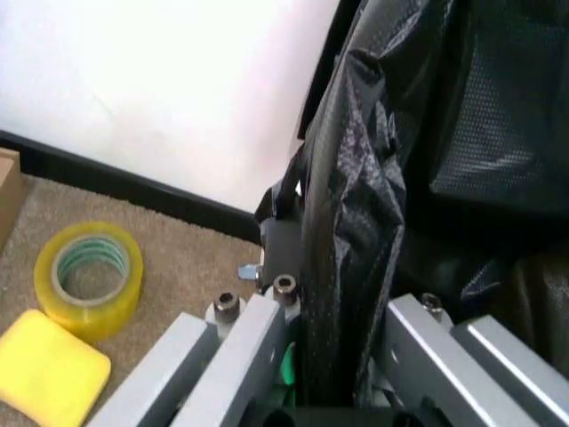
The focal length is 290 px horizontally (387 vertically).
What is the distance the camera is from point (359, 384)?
0.281 ft

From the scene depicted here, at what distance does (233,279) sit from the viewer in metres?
0.501

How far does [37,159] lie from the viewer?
43.2cm

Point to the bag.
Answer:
(350, 205)

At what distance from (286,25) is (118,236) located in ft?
1.044

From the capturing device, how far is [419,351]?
7.3cm

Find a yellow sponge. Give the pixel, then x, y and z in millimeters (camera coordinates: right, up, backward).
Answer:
(50, 374), at (-254, -130, -311)

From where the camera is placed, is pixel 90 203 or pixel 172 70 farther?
pixel 90 203

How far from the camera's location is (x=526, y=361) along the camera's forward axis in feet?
0.228

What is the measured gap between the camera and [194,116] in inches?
16.42

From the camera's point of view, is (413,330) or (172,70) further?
(172,70)

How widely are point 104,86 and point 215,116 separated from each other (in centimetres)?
14.8

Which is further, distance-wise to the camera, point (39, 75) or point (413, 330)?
point (39, 75)

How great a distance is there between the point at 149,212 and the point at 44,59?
0.211 m

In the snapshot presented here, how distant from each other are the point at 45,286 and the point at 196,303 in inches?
7.46

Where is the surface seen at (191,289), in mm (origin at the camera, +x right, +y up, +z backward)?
(-147, -89, -461)

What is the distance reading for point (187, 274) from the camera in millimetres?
472

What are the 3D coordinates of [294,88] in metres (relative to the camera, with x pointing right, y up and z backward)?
(0.016, 0.133, -0.403)

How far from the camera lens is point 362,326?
8.6cm
